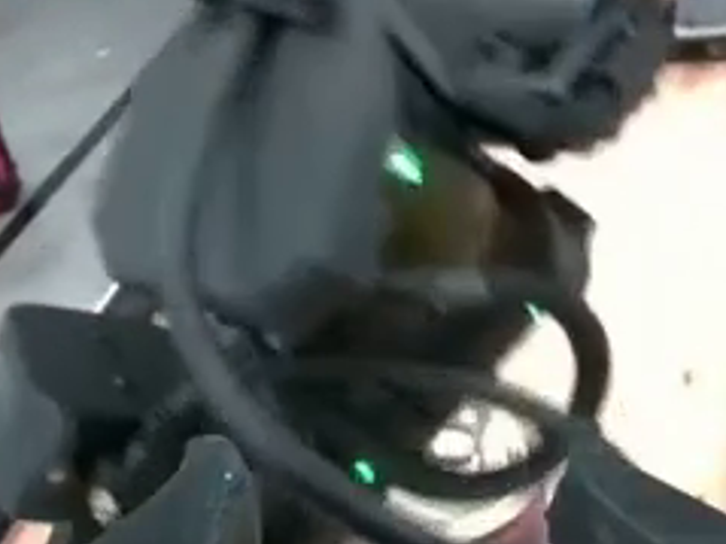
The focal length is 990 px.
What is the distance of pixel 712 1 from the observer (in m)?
0.737

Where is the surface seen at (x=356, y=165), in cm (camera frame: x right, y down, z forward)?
(-0.1, -1.9, 18.3)

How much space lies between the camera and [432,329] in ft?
0.777

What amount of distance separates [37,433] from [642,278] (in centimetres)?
38.7

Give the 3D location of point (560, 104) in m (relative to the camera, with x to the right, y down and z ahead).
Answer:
(0.046, -0.039, 0.238)

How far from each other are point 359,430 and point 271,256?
6.9 cm

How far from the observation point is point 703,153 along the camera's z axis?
0.621m

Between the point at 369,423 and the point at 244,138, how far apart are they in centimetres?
8.1

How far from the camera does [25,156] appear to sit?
291.2cm

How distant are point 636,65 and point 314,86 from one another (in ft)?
0.373

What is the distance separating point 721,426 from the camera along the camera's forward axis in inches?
17.23

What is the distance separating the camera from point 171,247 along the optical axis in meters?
0.186

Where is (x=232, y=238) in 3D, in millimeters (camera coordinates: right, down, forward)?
(-25, -6, 188)

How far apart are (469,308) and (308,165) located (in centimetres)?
7.0

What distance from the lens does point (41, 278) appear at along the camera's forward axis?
7.624 feet

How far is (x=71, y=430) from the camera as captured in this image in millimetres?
213

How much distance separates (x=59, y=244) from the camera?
2445mm

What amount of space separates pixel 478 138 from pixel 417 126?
0.127 ft
